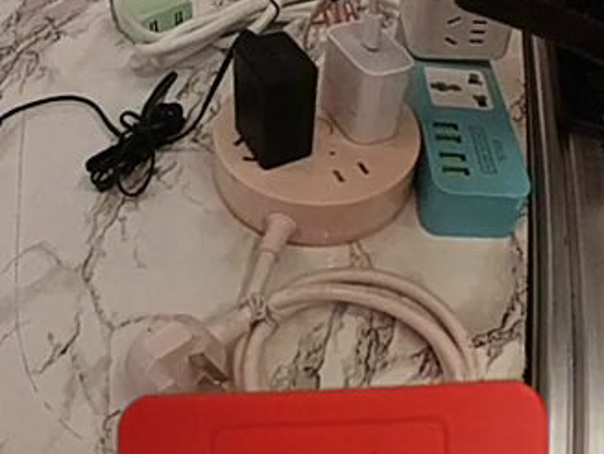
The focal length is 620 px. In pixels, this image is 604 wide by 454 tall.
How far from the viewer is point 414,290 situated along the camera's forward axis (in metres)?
0.270

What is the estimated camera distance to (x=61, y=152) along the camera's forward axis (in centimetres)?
32.6

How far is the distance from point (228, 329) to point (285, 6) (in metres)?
0.241

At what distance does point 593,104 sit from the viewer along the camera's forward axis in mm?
357

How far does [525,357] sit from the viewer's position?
0.258m

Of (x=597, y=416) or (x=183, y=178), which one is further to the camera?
(x=183, y=178)

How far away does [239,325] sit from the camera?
0.243 meters

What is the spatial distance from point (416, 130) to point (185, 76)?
0.149 meters

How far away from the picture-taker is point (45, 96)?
357mm

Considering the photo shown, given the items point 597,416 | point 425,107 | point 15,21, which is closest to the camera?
point 597,416

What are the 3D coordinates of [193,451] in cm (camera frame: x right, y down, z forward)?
(-1.5, 2.9, 7.8)

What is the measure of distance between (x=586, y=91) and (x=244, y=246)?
0.790 ft

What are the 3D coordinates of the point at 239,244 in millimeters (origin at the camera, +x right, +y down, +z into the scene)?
(-29, 8, 289)

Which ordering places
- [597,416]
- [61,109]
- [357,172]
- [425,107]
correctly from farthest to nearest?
[61,109], [425,107], [357,172], [597,416]

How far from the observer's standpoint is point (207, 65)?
37.5cm

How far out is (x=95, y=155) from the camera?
0.325 metres

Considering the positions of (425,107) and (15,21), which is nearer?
(425,107)

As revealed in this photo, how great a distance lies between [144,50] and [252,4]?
3.02 inches

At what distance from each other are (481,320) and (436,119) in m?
0.104

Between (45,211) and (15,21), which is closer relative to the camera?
(45,211)

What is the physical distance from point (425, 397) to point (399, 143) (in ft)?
0.743

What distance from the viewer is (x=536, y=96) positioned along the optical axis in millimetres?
371

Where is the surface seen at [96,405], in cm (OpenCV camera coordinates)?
(-8.4, 7.1, 23.7)
